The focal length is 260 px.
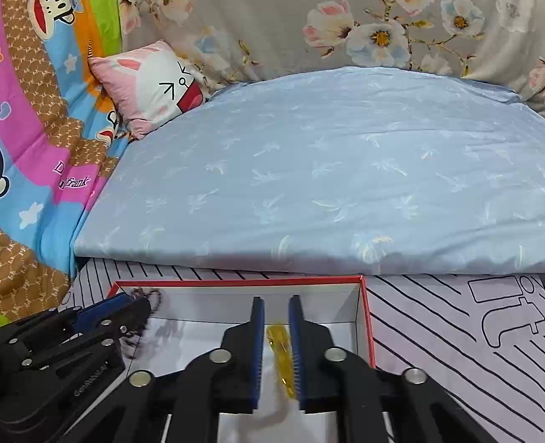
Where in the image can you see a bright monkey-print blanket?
(1, 127)

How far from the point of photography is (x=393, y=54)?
0.703 metres

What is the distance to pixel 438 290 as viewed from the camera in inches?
8.23

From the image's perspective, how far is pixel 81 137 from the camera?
0.534 meters

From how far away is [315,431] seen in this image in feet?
0.471

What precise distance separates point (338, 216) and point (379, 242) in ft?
0.187

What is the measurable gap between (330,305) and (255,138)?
37.2 centimetres

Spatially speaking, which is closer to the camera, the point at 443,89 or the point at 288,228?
the point at 288,228

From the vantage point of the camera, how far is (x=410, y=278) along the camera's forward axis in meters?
0.228

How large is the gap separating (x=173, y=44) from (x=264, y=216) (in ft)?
3.077

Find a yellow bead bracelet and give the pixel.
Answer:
[280,358]

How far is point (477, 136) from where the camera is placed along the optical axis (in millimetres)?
379

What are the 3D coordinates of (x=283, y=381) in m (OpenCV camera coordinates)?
(0.008, 0.127, 0.179)

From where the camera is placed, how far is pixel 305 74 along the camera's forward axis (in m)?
0.820

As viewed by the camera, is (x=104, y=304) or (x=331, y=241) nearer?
(x=104, y=304)

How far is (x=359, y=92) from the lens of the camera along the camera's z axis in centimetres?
63.3

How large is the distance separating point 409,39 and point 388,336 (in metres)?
0.924

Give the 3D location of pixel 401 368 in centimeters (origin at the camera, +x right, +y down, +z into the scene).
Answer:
(10.3, 11.5, 16.5)

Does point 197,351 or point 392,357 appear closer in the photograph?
point 392,357
